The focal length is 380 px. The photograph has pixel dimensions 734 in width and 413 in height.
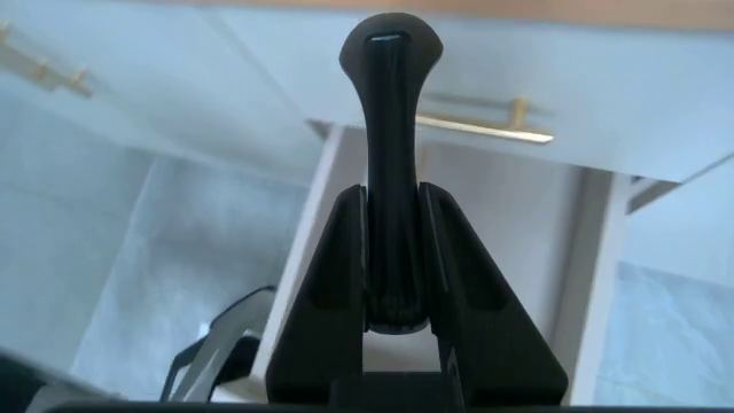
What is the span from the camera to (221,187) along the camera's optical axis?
1095 mm

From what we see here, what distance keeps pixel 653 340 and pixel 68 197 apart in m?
1.415

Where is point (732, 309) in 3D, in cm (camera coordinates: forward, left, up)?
(68.8, -67.9, -19.5)

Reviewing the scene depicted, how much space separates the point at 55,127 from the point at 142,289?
499mm

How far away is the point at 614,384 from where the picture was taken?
71.3cm

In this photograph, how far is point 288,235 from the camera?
1002 millimetres

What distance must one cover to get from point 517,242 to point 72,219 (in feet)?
3.745

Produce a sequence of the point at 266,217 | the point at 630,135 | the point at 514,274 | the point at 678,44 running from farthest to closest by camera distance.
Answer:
the point at 266,217 → the point at 514,274 → the point at 630,135 → the point at 678,44

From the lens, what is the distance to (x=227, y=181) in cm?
109.4

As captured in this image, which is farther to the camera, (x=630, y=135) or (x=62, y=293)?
(x=62, y=293)

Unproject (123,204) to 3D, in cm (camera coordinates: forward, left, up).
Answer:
(114.9, 74.8, -0.2)

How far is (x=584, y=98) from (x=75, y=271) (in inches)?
51.78

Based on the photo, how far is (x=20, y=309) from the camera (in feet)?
3.218

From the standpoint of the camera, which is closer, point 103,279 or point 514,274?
point 514,274

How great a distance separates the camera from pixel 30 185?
0.924 meters

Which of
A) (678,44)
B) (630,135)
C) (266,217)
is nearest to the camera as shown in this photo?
(678,44)

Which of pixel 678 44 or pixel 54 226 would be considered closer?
pixel 678 44

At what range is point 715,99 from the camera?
0.211m

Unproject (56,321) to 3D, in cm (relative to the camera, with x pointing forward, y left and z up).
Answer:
(106.8, 89.0, -34.0)

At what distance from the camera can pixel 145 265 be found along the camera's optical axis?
3.719 ft

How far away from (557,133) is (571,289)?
0.258 m

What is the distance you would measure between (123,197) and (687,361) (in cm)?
145.3

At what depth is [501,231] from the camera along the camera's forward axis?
1.778ft
